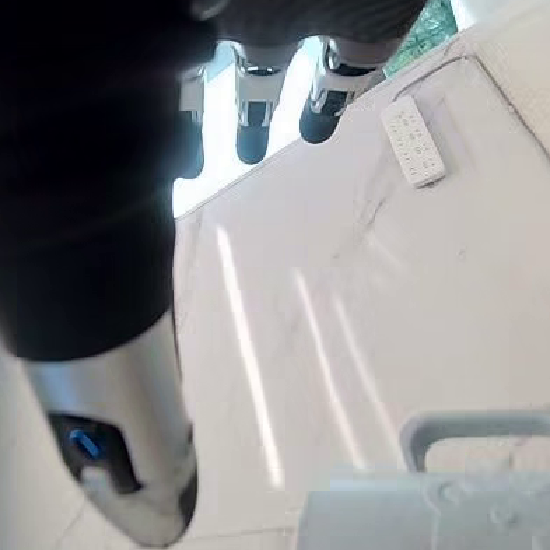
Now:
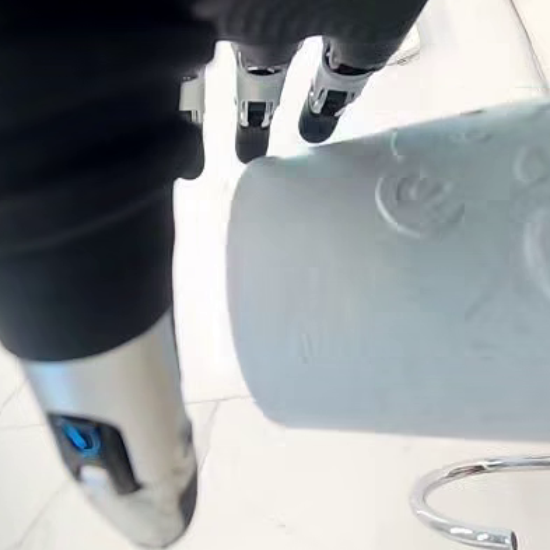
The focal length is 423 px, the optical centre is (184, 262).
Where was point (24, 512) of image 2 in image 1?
out of view
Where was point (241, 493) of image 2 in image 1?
out of view
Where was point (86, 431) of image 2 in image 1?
on the gripper
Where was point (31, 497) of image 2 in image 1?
out of view
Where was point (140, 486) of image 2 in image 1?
on the gripper
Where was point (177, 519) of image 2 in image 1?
on the gripper
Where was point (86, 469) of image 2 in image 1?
on the gripper
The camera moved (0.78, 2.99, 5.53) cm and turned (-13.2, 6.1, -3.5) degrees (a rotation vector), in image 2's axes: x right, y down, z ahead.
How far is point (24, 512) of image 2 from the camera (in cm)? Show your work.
In image 1: out of view, so can't triangulate
Depth ~ 90.9 cm
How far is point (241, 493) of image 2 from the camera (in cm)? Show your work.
In image 1: out of view, so can't triangulate
Depth ~ 73.3 cm
